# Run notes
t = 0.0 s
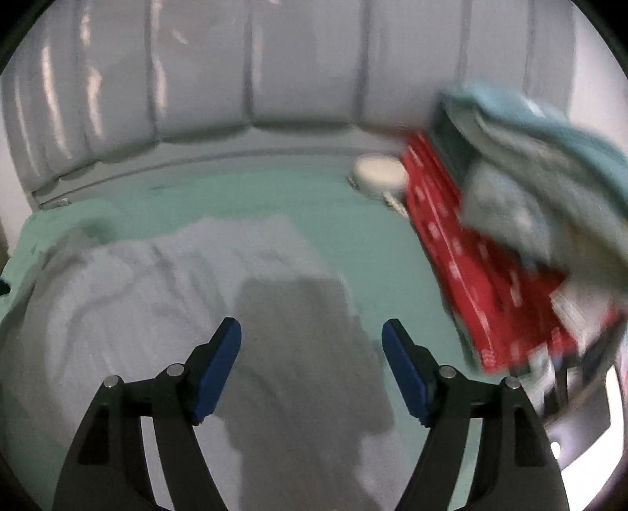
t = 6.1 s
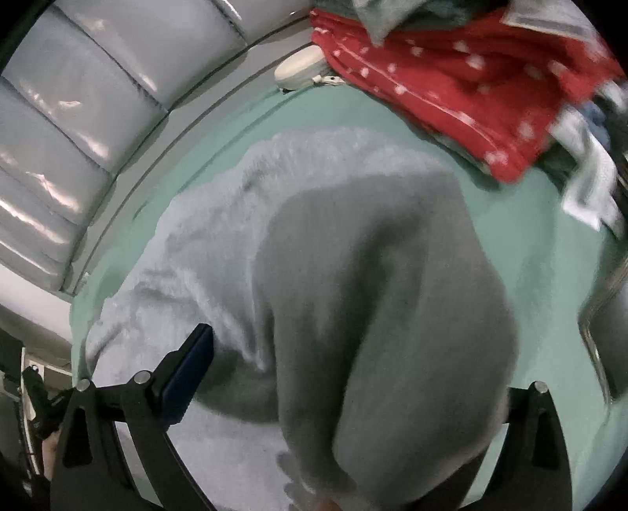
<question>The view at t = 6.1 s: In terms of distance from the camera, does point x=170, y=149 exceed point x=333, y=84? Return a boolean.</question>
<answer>True</answer>
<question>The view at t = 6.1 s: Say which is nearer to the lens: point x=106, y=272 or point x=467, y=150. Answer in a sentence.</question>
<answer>Point x=467, y=150 is nearer the lens.</answer>
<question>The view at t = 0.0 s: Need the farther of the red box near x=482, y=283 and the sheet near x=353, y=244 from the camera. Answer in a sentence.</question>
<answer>The sheet is deeper.</answer>
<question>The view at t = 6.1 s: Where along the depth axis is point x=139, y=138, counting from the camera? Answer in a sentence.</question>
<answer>The camera is 30.3 centimeters from point x=139, y=138.</answer>
